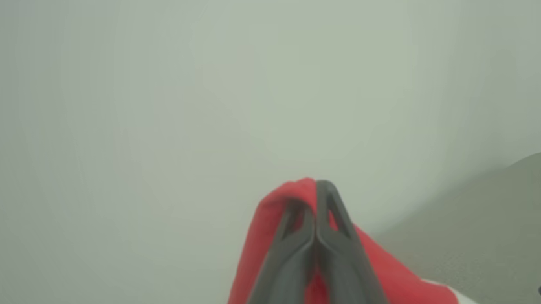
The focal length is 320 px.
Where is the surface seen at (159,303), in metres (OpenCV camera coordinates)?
(-0.194, 0.268, 0.577)

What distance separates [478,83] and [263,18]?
0.78 meters

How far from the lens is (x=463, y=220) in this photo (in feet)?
2.14

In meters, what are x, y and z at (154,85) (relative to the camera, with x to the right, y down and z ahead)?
(-0.174, -0.102, 0.519)

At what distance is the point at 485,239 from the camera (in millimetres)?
557

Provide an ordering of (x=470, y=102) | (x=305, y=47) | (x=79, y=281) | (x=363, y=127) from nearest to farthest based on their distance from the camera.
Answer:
(x=79, y=281)
(x=305, y=47)
(x=363, y=127)
(x=470, y=102)

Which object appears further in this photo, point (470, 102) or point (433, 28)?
point (470, 102)

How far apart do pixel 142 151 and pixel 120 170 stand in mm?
43

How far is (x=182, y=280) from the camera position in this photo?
1.940 ft

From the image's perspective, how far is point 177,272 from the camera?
1.916 ft

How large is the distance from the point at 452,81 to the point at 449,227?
18.83 inches

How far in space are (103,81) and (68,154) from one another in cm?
11.4

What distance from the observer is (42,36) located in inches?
17.53

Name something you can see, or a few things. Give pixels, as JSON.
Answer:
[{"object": "red cloth", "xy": [410, 303]}]

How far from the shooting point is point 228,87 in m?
0.57

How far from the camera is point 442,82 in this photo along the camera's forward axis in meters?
0.86

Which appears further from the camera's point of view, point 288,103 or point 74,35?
point 288,103

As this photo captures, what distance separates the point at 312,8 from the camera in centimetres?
62.4
